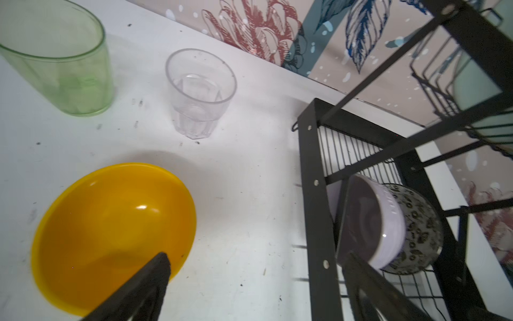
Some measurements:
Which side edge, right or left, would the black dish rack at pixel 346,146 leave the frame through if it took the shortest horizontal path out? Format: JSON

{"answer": "right"}

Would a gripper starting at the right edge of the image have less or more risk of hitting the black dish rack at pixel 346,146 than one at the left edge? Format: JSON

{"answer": "more"}

